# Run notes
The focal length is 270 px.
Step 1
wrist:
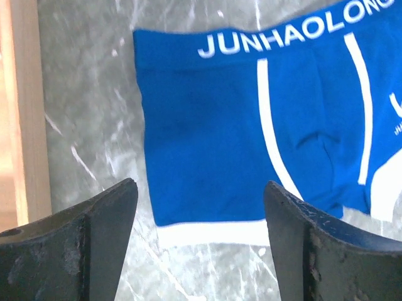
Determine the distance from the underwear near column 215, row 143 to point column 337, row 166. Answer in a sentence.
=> distance from the underwear near column 215, row 143 to point column 337, row 166 is roughly 12.6 cm
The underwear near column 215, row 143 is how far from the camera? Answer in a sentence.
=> The underwear near column 215, row 143 sits 23.4 cm from the camera.
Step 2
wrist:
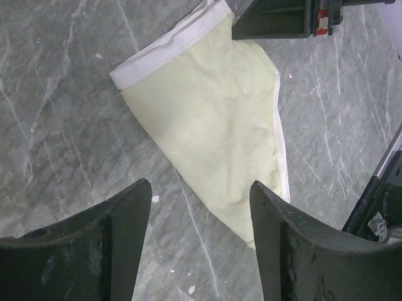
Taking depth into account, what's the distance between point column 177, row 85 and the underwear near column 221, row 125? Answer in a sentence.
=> Measured in 3D, the distance from point column 177, row 85 to the underwear near column 221, row 125 is 6.2 cm.
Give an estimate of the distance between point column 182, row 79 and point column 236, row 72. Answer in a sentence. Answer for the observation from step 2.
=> The real-world distance between point column 182, row 79 and point column 236, row 72 is approximately 6.6 cm.
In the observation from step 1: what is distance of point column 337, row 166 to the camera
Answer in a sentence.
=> Measured from the camera, point column 337, row 166 is 26.0 cm away.
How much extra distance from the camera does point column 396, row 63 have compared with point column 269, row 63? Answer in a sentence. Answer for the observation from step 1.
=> Depth-wise, point column 396, row 63 exceeds point column 269, row 63 by 3.6 cm.
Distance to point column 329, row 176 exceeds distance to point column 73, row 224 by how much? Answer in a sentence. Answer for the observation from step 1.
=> How much farther point column 329, row 176 is than point column 73, row 224 from the camera: 17.4 cm.
